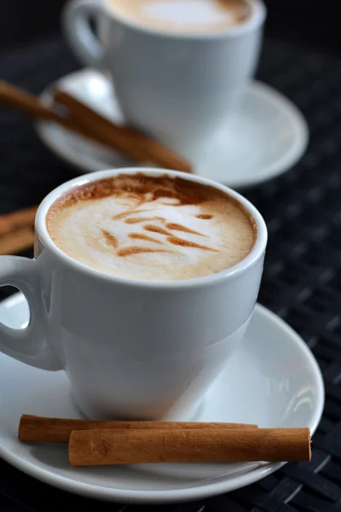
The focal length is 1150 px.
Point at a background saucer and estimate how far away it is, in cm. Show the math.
Location: (218, 160)
Edge pixels: (39, 122), (305, 142)
Span in the image = sqrt((305 - 39)^2 + (142 - 122)^2) = 267 px
Real span ≈ 15.5 cm
Depth = focal length * real span / span in the image = 1150 * 15.5 / 267 = 66.8 cm
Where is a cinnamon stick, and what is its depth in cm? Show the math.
Location: (188, 445)
Edge pixels: (69, 447), (309, 444)
Span in the image = sqrt((309 - 69)^2 + (447 - 444)^2) = 240 px
Real span ≈ 8.2 cm
Depth = focal length * real span / span in the image = 1150 * 8.2 / 240 = 39.3 cm
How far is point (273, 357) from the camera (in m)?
0.46
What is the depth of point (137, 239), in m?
0.41
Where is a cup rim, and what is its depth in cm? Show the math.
Location: (151, 283)
Edge pixels: (35, 218), (265, 246)
Span in the image = sqrt((265 - 35)^2 + (246 - 218)^2) = 232 px
Real span ≈ 8.0 cm
Depth = focal length * real span / span in the image = 1150 * 8.0 / 232 = 39.7 cm
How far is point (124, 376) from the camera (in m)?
0.40
